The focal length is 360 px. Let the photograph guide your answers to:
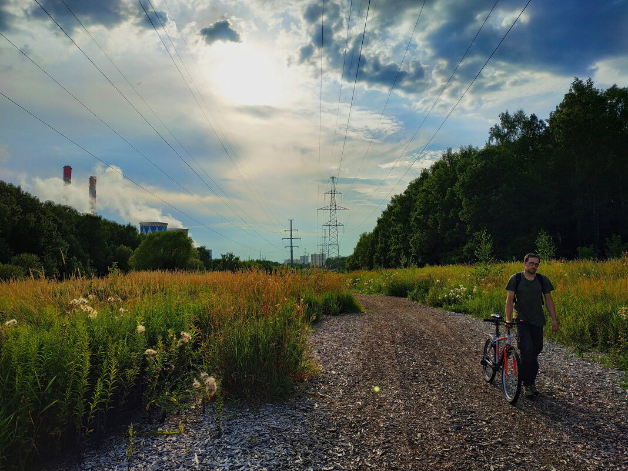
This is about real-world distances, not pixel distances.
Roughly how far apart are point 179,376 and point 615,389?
618 centimetres

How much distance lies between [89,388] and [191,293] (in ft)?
24.3

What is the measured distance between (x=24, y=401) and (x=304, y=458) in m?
2.58

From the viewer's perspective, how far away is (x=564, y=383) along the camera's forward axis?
5391mm

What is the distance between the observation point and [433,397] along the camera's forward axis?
4.77 meters

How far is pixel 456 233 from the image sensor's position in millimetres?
39219

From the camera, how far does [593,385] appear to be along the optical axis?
5305 millimetres

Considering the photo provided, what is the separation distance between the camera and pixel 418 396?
479 centimetres

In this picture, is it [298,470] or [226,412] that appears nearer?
[298,470]

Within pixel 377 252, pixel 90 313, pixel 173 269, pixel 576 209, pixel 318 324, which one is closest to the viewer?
pixel 90 313

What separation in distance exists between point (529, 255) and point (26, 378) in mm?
6119

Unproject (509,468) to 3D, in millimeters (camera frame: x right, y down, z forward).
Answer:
(1780, 2120, 3248)

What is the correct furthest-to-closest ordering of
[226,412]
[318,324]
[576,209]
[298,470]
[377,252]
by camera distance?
[377,252] > [576,209] > [318,324] > [226,412] > [298,470]

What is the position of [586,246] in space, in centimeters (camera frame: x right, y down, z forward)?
(2483, 96, 3250)

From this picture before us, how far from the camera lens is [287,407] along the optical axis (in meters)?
4.34

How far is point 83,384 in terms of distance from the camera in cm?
332

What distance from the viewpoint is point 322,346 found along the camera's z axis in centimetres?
717

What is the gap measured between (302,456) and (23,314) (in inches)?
240

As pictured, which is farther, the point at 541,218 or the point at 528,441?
the point at 541,218

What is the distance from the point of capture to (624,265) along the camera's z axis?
1201cm

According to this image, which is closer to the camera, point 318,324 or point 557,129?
point 318,324

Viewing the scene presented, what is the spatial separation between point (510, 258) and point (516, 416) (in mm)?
30366

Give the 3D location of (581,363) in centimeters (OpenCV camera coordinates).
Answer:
(478, 228, 638)
